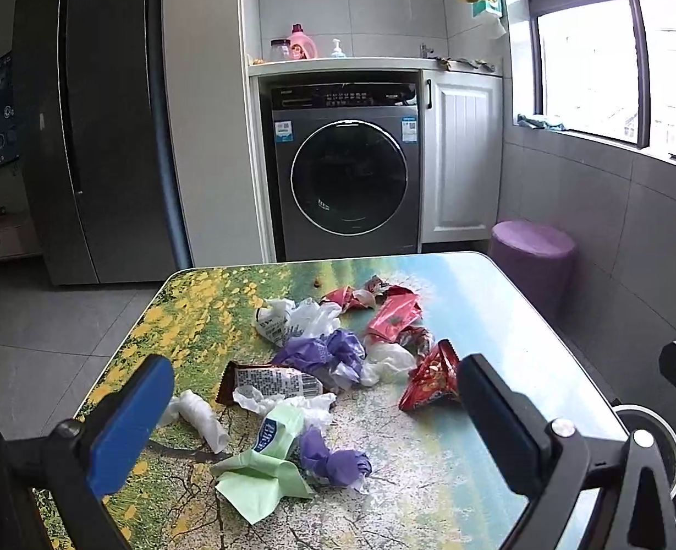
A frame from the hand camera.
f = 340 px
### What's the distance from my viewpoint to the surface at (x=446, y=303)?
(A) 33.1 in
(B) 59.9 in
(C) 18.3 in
(C) 18.3 in

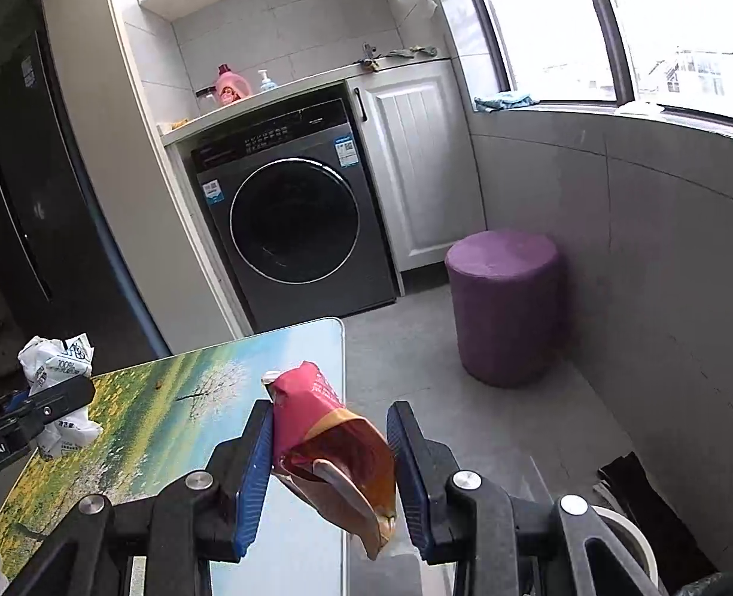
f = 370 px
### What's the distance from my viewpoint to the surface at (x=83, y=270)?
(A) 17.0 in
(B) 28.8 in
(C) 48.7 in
(C) 48.7 in

